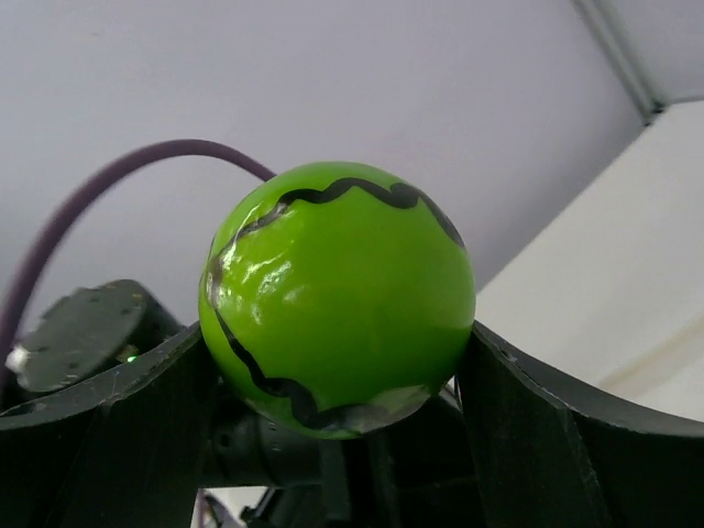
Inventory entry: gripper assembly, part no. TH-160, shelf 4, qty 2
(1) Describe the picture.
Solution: A shiny green round object with a wavy black line is held between two dark gripper fingers, with a purple cable and pale surfaces behind it.
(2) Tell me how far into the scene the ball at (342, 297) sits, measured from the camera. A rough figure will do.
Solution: 99 mm
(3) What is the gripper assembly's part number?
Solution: The part number is TH-160.
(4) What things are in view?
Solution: A green round object, dark gripper fingers, a purple cable, dark machine parts and pale surfaces are in view.
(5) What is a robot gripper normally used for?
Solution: Grasping and holding objects.
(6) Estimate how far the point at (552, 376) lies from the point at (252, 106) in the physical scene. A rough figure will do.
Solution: 618 mm
